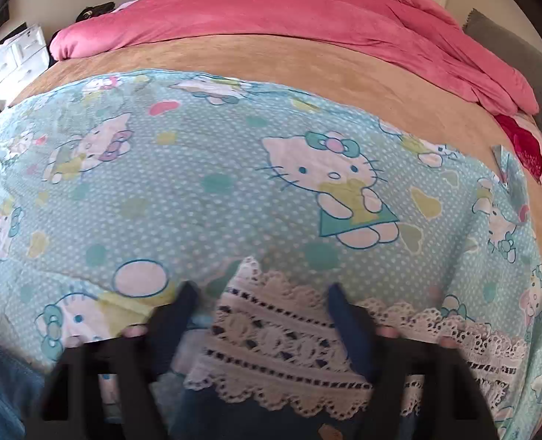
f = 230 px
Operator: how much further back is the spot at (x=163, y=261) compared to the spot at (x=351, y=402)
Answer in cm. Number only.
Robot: 3.9
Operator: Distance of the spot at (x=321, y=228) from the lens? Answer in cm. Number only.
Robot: 14.6
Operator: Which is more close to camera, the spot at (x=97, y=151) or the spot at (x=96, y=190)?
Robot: spot at (x=96, y=190)
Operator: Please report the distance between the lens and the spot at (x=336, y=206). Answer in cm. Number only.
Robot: 15.6
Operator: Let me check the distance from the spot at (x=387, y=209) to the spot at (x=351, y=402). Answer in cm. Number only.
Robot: 13.5
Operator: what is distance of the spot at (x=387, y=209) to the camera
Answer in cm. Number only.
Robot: 15.8
